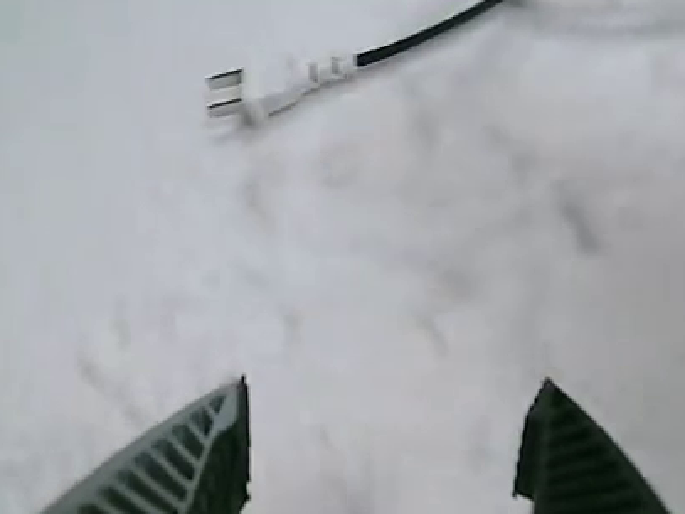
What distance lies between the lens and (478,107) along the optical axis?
0.771 feet

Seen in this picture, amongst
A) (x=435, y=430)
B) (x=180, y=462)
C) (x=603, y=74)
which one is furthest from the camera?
(x=603, y=74)

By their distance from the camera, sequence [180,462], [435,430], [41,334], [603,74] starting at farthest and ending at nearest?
[41,334] → [603,74] → [435,430] → [180,462]

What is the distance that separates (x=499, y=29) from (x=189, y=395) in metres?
0.15

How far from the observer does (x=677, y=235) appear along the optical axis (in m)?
0.20

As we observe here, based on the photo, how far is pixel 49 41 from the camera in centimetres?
32.1

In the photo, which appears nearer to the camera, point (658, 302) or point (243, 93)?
point (658, 302)

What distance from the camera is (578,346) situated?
0.20m

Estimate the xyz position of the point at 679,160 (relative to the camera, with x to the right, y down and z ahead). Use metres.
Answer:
(0.088, -0.025, 0.207)

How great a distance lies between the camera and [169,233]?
256 millimetres

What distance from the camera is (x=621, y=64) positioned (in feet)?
0.74

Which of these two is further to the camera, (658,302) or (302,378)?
(302,378)

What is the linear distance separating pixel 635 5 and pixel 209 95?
0.14 m

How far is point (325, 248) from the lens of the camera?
0.764ft

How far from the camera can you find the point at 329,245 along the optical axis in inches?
9.17

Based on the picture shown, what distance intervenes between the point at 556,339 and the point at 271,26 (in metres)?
0.15

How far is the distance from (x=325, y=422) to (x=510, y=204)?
0.08 metres

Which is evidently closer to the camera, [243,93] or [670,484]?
[670,484]

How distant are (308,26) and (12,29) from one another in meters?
0.15

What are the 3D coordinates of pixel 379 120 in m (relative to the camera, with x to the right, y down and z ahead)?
(0.012, -0.044, 0.245)

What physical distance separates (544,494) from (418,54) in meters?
0.18

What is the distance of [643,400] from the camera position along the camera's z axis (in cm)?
18.7

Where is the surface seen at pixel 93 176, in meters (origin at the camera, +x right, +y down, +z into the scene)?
(-0.093, -0.030, 0.279)
